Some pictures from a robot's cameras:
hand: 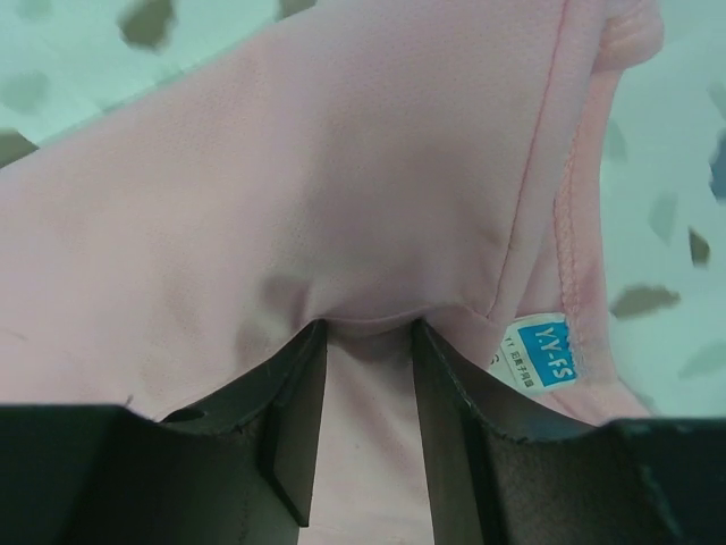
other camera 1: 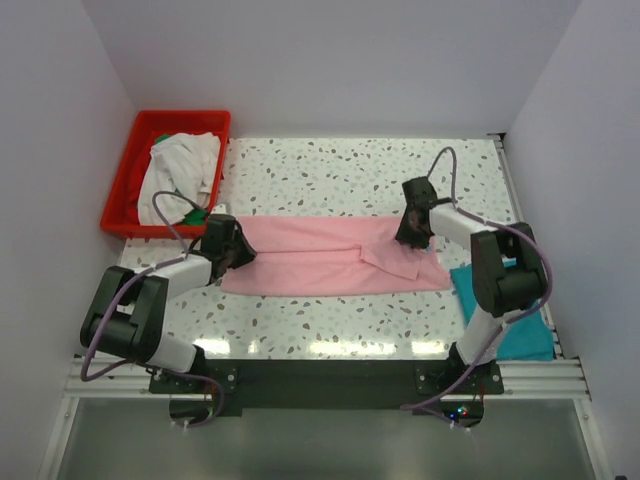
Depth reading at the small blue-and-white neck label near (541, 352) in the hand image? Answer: 15.4 centimeters
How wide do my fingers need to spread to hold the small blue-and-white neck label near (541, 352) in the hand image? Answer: 2.8 centimeters
